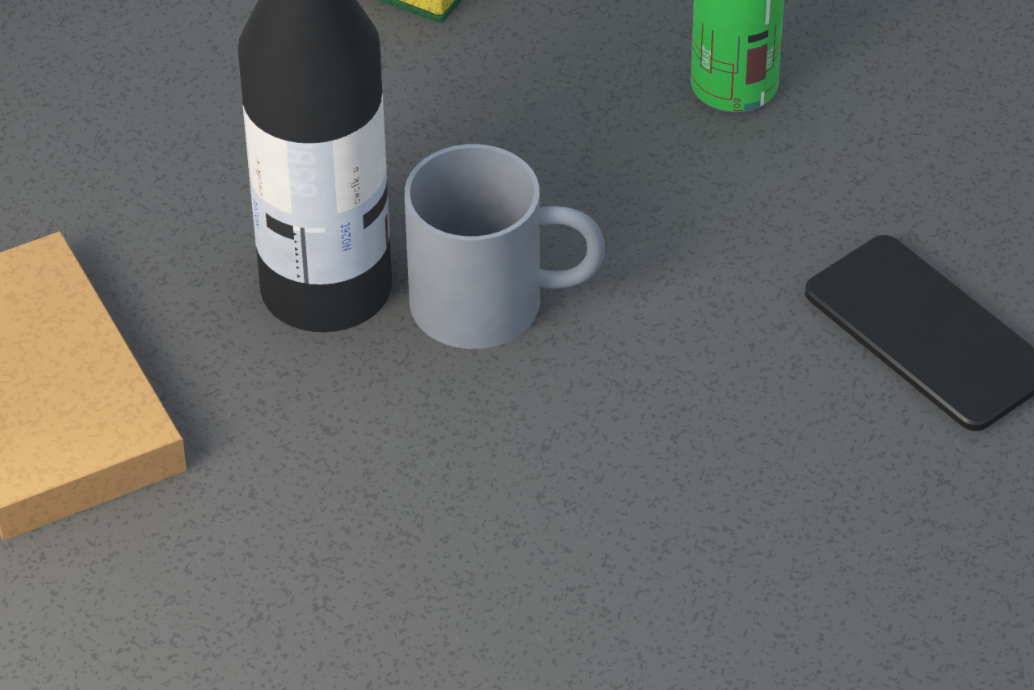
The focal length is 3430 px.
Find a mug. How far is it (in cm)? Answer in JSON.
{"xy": [483, 270], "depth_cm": 188.6}
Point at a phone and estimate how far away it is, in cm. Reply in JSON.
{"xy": [926, 331], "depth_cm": 192.8}
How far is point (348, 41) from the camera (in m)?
1.802
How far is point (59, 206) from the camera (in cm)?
201.1
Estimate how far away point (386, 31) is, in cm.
211.0
